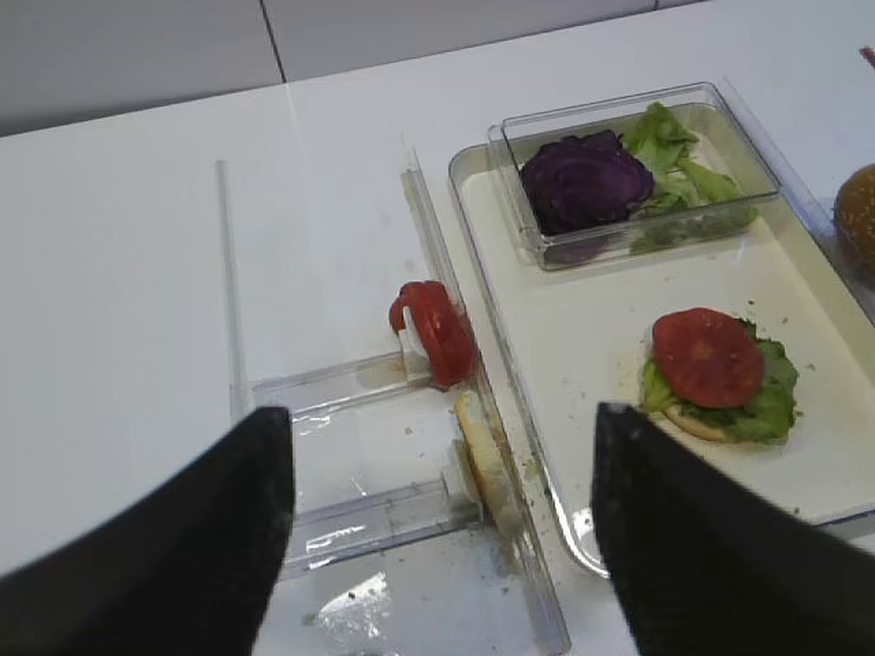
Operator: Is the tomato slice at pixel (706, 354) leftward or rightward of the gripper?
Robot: right
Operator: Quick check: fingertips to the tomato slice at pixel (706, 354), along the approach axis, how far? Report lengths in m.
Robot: 0.298
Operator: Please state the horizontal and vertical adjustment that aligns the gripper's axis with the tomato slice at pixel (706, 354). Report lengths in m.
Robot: right 0.180, down 0.130
